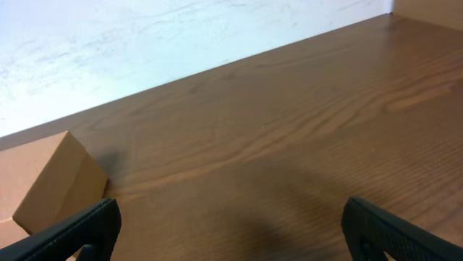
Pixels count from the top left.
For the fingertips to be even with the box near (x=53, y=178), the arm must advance 6 inches.
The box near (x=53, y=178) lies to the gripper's left.
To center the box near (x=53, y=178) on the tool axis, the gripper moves 8 inches left and 4 inches down.
